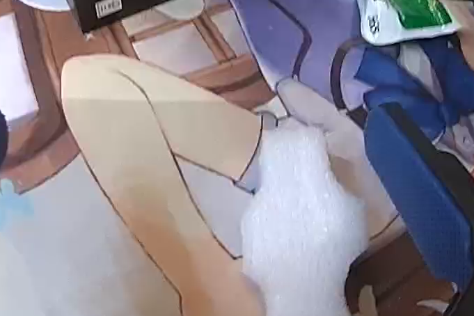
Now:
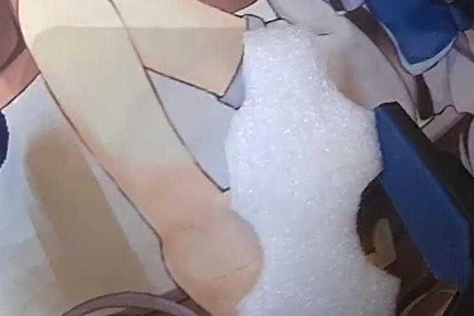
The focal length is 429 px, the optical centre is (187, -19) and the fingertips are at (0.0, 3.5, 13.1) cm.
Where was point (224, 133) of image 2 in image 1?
[240, 213]
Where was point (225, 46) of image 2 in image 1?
[243, 136]
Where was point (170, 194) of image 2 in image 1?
[190, 260]
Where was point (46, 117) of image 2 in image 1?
[86, 192]
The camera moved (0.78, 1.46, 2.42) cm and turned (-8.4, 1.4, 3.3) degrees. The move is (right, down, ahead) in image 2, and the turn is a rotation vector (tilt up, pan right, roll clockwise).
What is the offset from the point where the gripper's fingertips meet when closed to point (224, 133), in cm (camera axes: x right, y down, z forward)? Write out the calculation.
Match in image 1: (240, 213)
Lens distortion: too large to triangulate
Depth ≈ 12.3 cm
Right of the camera ≈ 1.1 cm
Down from the camera ≈ 4.6 cm
Offset = (right, down, depth) - fingertips = (1.1, 4.6, 12.3) - (0.0, 3.5, 13.1) = (1.1, 1.1, -0.8) cm
Between the fingers? yes
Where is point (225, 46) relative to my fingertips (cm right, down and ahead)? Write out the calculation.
Match in image 1: (243, 136)
Lens distortion: too large to triangulate
Depth ≈ 14.2 cm
Right of the camera = (x - centre x) · depth / focal length = (225 - 187) · 14.2 / 429 = 1.3 cm
Down from the camera = (y - centre y) · depth / focal length = (46 - (-19)) · 14.2 / 429 = 2.2 cm
Offset = (right, down, depth) - fingertips = (1.3, 2.2, 14.2) - (0.0, 3.5, 13.1) = (1.3, -1.3, 1.1) cm
Between the fingers? maybe
